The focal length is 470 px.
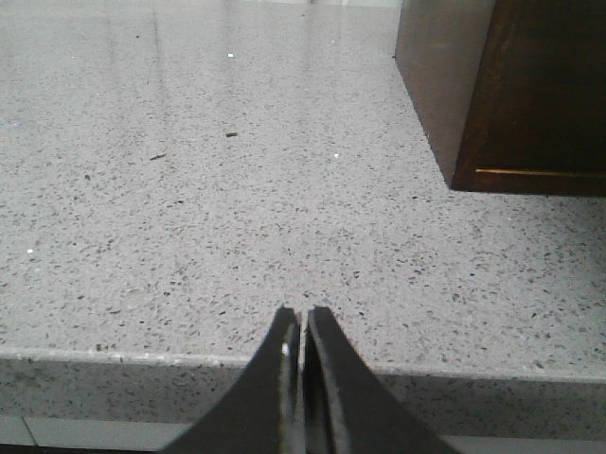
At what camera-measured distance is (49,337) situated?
177 mm

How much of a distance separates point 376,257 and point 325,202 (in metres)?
0.051

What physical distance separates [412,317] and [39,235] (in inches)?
7.01

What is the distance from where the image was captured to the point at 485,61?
22.7 centimetres

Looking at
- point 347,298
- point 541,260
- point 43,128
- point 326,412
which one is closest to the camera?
point 326,412

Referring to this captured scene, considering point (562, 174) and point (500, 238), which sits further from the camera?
point (562, 174)

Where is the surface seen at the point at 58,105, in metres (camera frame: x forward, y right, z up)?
(0.361, -0.188, 0.079)

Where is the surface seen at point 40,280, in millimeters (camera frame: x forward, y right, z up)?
(201, -112, -31)

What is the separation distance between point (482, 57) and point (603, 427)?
0.542 ft

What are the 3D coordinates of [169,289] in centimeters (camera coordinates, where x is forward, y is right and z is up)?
(19.7, -5.7, -3.4)

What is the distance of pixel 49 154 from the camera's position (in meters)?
0.294

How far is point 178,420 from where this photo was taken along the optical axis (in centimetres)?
18.1

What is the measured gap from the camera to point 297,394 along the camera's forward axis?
0.087 meters

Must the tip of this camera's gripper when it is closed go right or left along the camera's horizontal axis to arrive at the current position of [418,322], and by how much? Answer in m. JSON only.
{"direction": "right", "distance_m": 0.046}

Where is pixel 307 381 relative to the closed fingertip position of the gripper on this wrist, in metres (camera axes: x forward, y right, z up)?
(-0.013, 0.001, -0.005)

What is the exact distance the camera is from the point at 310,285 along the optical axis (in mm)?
201

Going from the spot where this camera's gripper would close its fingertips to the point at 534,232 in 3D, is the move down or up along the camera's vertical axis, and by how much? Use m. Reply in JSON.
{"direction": "up", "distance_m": 0.021}

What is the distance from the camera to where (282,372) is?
0.270 ft

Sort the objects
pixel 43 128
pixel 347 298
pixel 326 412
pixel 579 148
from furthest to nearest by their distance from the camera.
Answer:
pixel 43 128 > pixel 579 148 > pixel 347 298 > pixel 326 412

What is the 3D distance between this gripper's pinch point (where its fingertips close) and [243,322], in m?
0.072

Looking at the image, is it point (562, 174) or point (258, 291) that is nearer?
point (258, 291)

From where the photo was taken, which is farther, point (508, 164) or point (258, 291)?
point (508, 164)

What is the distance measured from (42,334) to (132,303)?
3.3 cm

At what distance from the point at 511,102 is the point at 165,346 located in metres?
0.198

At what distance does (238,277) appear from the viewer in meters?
0.204

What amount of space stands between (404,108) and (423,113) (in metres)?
0.031

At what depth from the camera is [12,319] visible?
0.602 ft
